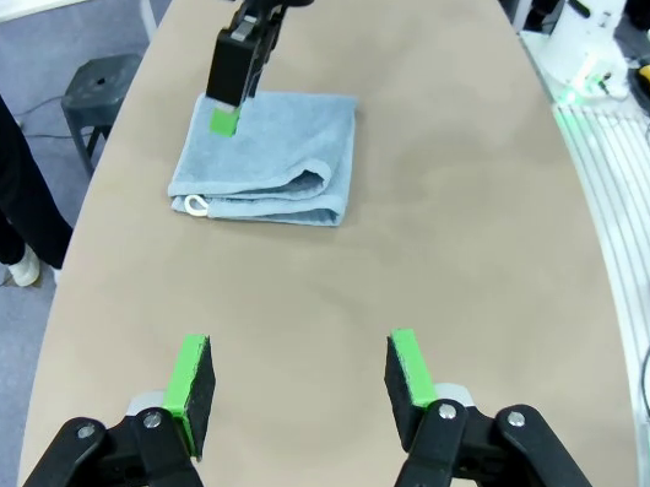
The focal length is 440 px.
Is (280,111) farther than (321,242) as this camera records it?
Yes

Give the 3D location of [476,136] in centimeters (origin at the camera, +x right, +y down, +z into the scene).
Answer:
(18.9, -13.1, 52.1)

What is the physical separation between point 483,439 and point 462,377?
30.3cm

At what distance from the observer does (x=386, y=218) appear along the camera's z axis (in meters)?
0.46

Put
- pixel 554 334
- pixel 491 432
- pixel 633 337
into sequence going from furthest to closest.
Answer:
pixel 633 337 → pixel 554 334 → pixel 491 432

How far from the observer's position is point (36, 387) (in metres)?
0.36

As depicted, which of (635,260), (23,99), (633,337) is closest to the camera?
(633,337)

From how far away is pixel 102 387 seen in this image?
364 millimetres

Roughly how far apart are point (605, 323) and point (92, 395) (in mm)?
514

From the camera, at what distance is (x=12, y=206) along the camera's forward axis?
0.95 metres

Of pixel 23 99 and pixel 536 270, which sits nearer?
pixel 536 270

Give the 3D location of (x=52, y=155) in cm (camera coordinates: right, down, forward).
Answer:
(-118.8, -38.4, 166.6)

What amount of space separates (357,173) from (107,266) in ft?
0.95

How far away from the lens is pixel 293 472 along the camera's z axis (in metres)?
0.34

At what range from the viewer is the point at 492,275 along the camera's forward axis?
16.83 inches

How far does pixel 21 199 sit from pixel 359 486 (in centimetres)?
107.3

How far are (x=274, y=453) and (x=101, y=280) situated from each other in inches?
9.66

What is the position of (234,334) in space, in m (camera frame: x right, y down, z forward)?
(-0.081, 0.083, 0.394)

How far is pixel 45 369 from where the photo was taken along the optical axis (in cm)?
36.7

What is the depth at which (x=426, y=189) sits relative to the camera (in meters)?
0.48

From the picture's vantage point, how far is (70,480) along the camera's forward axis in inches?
2.91

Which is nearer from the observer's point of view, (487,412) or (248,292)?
(487,412)

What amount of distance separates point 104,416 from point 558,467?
38.4 cm
